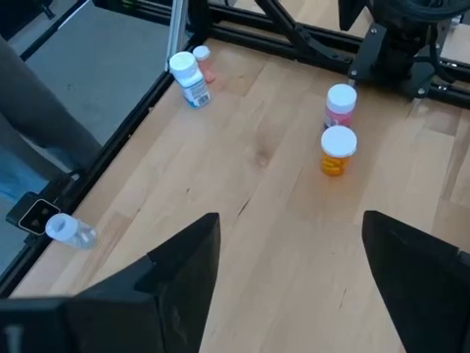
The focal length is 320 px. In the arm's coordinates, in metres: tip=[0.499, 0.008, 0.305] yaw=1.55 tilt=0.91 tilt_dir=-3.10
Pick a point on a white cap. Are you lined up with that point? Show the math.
White cap: pixel (339, 140)
Where the gripper would land, going straight down: (295, 324)
Offset right in the image: about 0.066 m
Offset up in the image: about 0.205 m
Image right, in the arm's axes = (cos(yaw), sin(yaw)) = (cos(1.55), sin(1.55)) = (0.021, 1.000)
Image up, in the arm's axes = (-sin(yaw), cos(yaw)) = (-1.000, 0.021)
Move = offset right * image right + offset up * image up = 0.066 * (0.021, 1.000) + 0.205 * (-1.000, 0.021) = (-0.204, 0.070) m
Target = tip + move = (0.499, 0.008) + (-0.204, 0.070) = (0.295, 0.078) m
Length of the move = sqrt((-0.204)^2 + 0.070^2) = 0.216 m
Lined up (within 0.02 m)? 0.216 >= 0.02, so no
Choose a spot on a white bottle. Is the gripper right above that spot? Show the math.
White bottle: pixel (182, 63)
Where the gripper would land, going straight down: (295, 324)
Offset right in the image: about -0.153 m
Offset up in the image: about 0.345 m
Image right, in the arm's axes = (cos(yaw), sin(yaw)) = (cos(1.55), sin(1.55)) = (0.021, 1.000)
Image up, in the arm's axes = (-sin(yaw), cos(yaw)) = (-1.000, 0.021)
Move = offset right * image right + offset up * image up = -0.153 * (0.021, 1.000) + 0.345 * (-1.000, 0.021) = (-0.348, -0.146) m
Target = tip + move = (0.499, 0.008) + (-0.348, -0.146) = (0.151, -0.138) m
Length of the move = sqrt((-0.348)^2 + (-0.146)^2) = 0.377 m
Lined up (within 0.02 m)? 0.377 >= 0.02, so no
